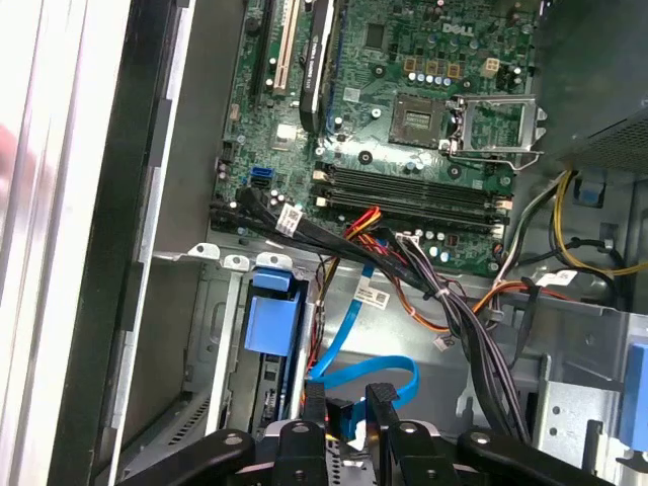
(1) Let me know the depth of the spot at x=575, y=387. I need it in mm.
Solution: 186 mm
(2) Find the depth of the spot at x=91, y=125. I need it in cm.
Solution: 36.0 cm
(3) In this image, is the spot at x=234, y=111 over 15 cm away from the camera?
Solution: Yes
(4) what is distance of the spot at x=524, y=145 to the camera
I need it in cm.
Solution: 31.2 cm
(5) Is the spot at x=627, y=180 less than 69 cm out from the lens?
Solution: Yes
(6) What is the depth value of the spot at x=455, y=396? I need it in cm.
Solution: 34.6 cm
